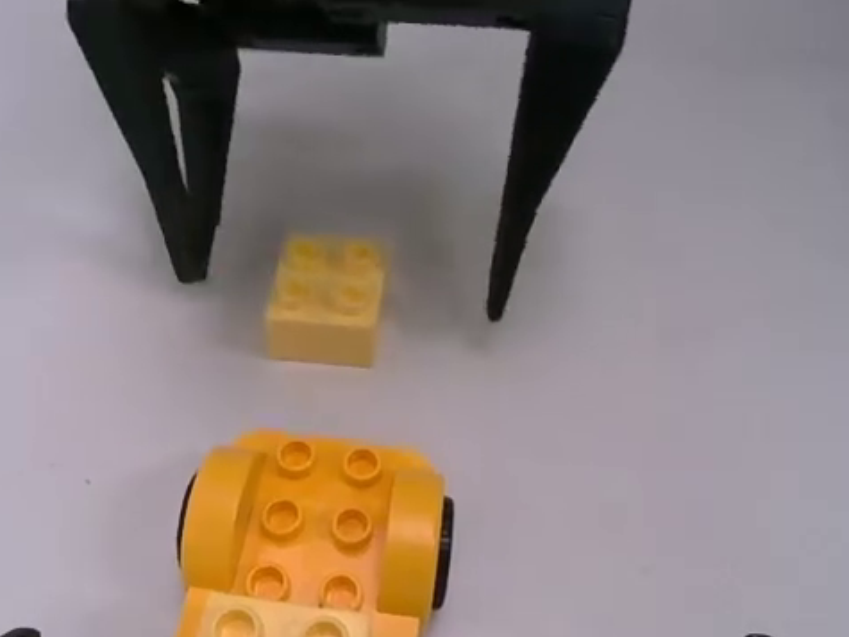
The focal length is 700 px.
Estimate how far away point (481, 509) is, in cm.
18.8
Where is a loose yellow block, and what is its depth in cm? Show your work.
Position in the image: (326, 301)
Endpoints: (318, 362), (333, 236)
Span in pixels = √((333 − 318)² + (362 − 236)²) = 127 px
Physical span ≈ 3.9 cm
Distance from the camera = focal length × physical span / span in pixels = 700 × 3.9 / 127 = 21.5 cm
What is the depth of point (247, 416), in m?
0.201
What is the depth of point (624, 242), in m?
0.247
